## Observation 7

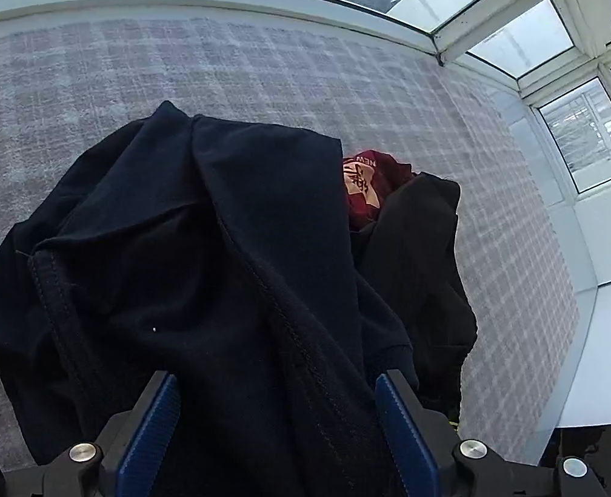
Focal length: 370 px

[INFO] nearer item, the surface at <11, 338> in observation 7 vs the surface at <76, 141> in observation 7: The surface at <11, 338> in observation 7.
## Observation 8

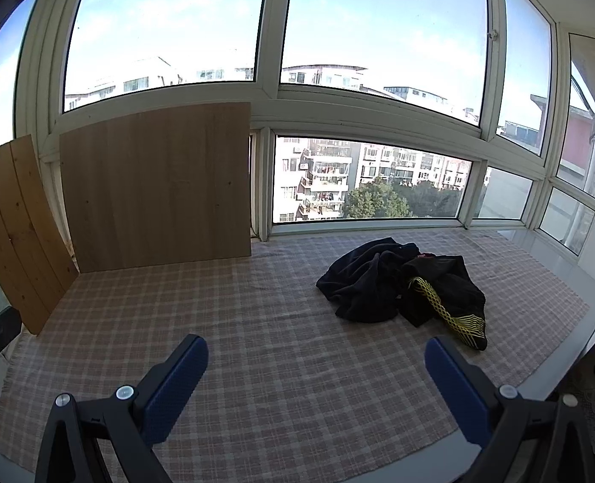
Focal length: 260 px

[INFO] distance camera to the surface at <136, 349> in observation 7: 12 centimetres.
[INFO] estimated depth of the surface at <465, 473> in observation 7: 6 centimetres.
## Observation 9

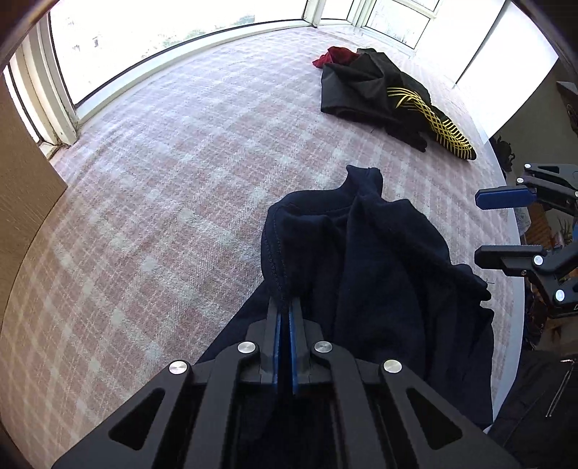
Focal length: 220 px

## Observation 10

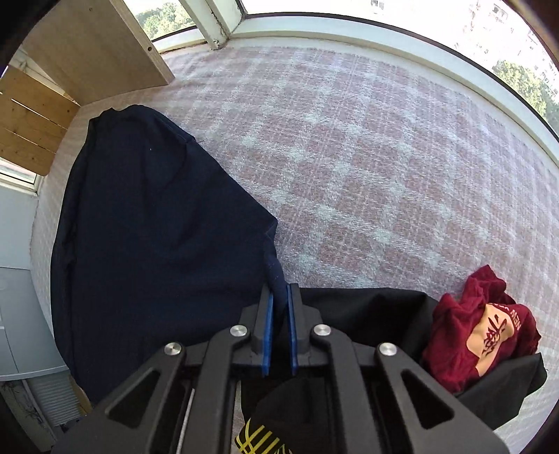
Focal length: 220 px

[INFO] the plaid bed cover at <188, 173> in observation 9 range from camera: 18 centimetres.
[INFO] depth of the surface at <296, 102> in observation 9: 24 centimetres.
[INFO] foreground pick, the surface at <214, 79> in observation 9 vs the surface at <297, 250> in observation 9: The surface at <297, 250> in observation 9.
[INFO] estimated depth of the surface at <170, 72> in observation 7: 28 centimetres.
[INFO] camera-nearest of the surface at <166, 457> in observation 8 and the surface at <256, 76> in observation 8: The surface at <166, 457> in observation 8.
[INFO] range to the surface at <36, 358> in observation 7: 13 centimetres.
